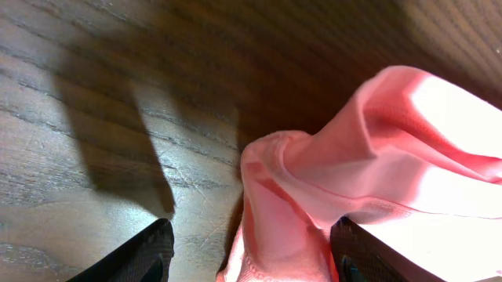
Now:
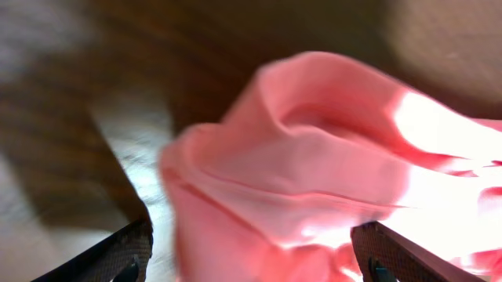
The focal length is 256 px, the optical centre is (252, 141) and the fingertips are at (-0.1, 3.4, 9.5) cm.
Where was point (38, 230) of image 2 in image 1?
[91, 199]
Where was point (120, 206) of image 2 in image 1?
[155, 185]
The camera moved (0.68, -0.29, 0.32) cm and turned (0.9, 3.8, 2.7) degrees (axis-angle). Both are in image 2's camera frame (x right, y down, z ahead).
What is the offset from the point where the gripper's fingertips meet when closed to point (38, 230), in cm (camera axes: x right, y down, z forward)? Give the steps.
Match in image 1: (91, 199)
Lens distortion: small
Corrected for the turn = (91, 199) rotated by (-0.9, -3.8, -2.7) degrees = (69, 214)
Parallax in x = 69 - 38 = 31 px
Pixels from centre = 69 - 252 = -183 px
Depth = (focal length * move right - pixels from centre * move ahead) / parallax = (256 * 0.68 - (-183) * 0.32) / 31 = (174.08 - (-58.56)) / 31 = 232.64 / 31 = 7.5 cm
Right of the camera = (x - centre x) * depth / focal length = (38 - 252) * 7.5 / 256 = -6.3 cm
Down from the camera = (y - centre y) * depth / focal length = (230 - 141) * 7.5 / 256 = 2.6 cm
From the fingertips = (right, down, depth) - fingertips = (-6.3, 2.6, 7.5) - (-0.1, 3.4, 9.5) = (-6.2, -0.8, -2.0) cm
Between the fingers? no
